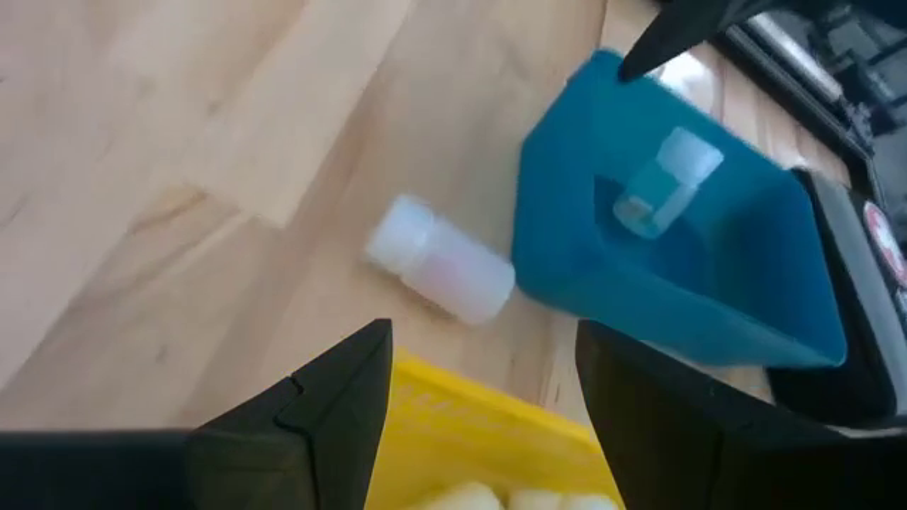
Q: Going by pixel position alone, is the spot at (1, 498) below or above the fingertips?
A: Below
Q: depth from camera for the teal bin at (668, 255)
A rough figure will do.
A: 310 mm
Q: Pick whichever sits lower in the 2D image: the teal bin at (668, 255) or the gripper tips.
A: The gripper tips
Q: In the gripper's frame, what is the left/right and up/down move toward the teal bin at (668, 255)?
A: Right by 137 mm / down by 52 mm
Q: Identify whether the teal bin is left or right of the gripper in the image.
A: Right
